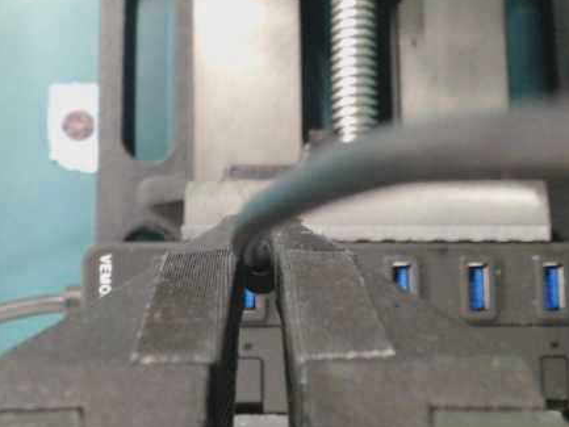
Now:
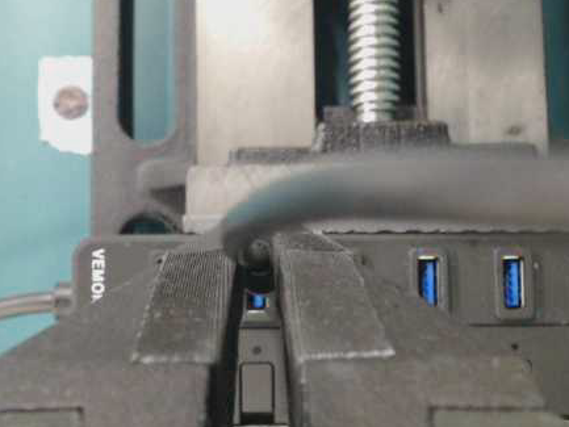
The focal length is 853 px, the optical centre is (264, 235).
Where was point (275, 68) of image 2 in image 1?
[265, 95]
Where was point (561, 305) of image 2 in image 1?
[521, 308]
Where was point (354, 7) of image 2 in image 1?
[336, 40]
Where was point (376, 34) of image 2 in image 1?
[356, 65]
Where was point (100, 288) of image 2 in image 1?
[107, 289]
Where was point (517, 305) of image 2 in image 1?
[481, 308]
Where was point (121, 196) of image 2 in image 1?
[124, 210]
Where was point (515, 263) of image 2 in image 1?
[479, 270]
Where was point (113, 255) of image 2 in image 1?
[119, 260]
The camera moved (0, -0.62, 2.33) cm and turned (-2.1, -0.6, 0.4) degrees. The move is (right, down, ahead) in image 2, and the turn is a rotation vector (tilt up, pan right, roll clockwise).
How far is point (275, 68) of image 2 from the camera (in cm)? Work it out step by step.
Match in image 1: (265, 95)
Lens distortion: small
Without the rotation = (265, 95) rotated by (2.1, 0.6, -0.4) degrees = (273, 63)
Parallax in y = 63 - 68 = -5 px, too small to triangulate
Depth: about 23.7 cm
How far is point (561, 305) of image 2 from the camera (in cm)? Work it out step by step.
Match in image 1: (521, 308)
Lens distortion: small
Without the rotation = (521, 308) rotated by (2.1, 0.6, -0.4) degrees = (531, 275)
Parallax in x = 531 - 561 = -30 px
Pixels from centre = 531 - 264 = 267 px
Depth = (focal length * move right - pixels from centre * move ahead) / parallax = (853 * 0 - 267 * 2.33) / (-30) = (0 - 622.11) / (-30) = -622.11 / (-30) = 20.7 cm
